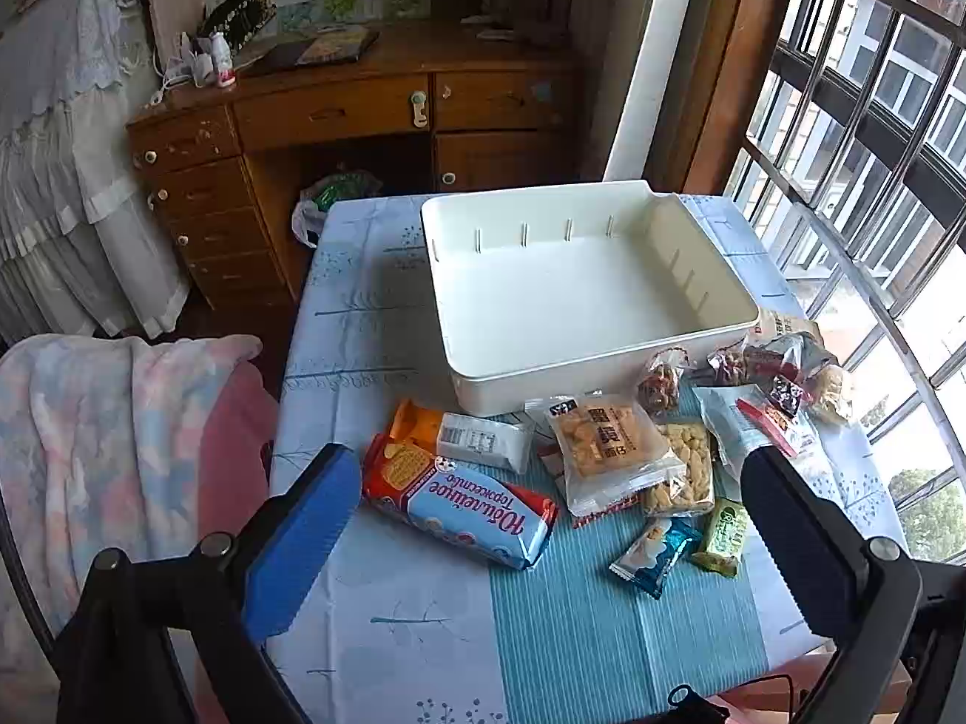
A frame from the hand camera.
Is the small blue packet @ <666, 541> the wrong answer to 'which is more to the left in this image, the small blue packet @ <666, 541> or the red-and-blue biscuit pack?'
yes
If you cut out the red-and-blue biscuit pack and the small blue packet @ <666, 541> and pasted them in a row keeping their left-to-right order, which would be leftmost, the red-and-blue biscuit pack or the small blue packet @ <666, 541>?
the red-and-blue biscuit pack
